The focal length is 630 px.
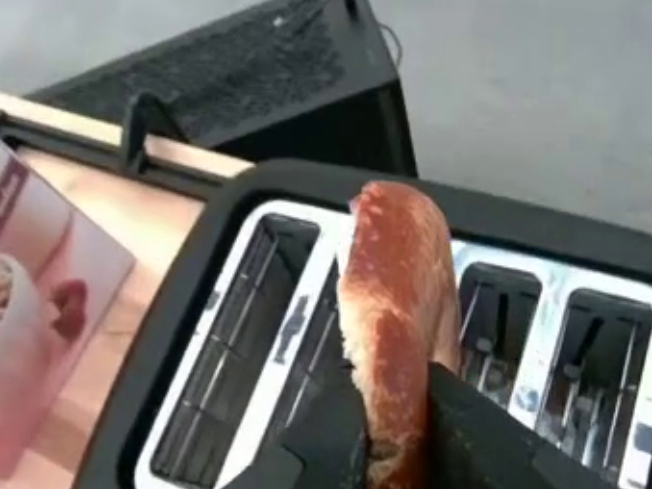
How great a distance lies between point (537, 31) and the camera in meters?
1.424

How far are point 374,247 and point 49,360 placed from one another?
40.8cm

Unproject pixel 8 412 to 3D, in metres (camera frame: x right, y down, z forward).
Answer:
(-0.222, 0.118, 0.427)

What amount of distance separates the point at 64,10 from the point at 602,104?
149.2 centimetres

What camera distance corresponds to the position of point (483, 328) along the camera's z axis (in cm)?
29.9

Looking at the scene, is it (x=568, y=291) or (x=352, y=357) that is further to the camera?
(x=568, y=291)

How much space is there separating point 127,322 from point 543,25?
4.161 ft

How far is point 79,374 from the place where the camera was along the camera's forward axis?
0.469 meters

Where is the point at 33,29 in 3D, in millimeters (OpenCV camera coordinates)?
(-846, -618, 1837)

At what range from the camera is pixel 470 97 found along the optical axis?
1.383 meters

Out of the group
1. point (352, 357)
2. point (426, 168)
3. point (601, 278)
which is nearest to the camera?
point (352, 357)

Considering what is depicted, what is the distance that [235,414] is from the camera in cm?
27.1

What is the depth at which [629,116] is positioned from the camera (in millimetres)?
1273

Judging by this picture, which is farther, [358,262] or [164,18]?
[164,18]

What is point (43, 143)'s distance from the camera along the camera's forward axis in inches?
21.98

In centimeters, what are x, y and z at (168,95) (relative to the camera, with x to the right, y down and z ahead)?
(-22.3, -20.9, 89.5)

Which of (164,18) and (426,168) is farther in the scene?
(164,18)

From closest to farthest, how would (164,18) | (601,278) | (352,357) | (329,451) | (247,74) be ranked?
(329,451)
(352,357)
(601,278)
(247,74)
(164,18)

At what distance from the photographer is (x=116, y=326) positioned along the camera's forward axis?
0.481 m

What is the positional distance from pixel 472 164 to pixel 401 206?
1234 millimetres

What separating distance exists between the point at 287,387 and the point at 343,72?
2.183 ft

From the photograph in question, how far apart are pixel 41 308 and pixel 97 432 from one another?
19.6cm

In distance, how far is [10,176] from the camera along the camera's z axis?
1.256 feet
